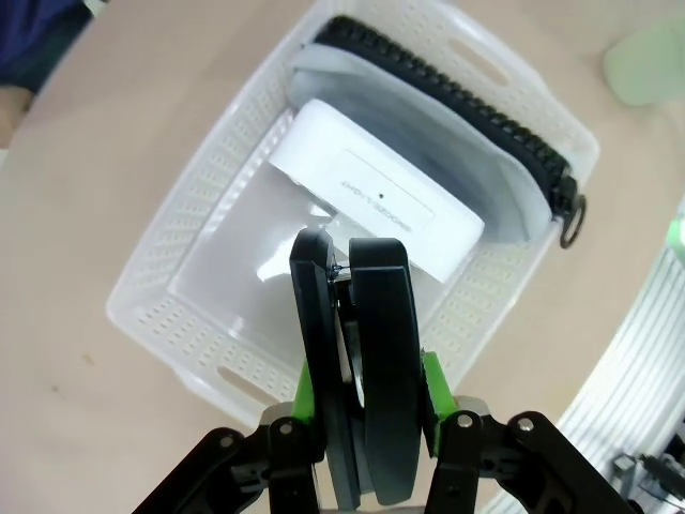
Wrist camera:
Not the length, the width: how wide is the small white box? Answer in centimetres. Just the number. Answer: 4.7
length the small white box please
Answer in centimetres. Just the number. Answer: 13.0
Work out how far the small white box is from the camera's viewpoint. Answer in centimetres. Just the number. Answer: 21.9
Along the viewing direction, how far away is the black stapler? Answer in centimetres. Just the number. Answer: 12.7
The grey pouch seen at (488,176) and the black stapler seen at (355,352): distance? Answer in centimetres. Just the number. Answer: 14.7
Work out how far the grey pouch is from the camera's viewpoint. Answer in centimetres. Just the number. Answer: 21.7
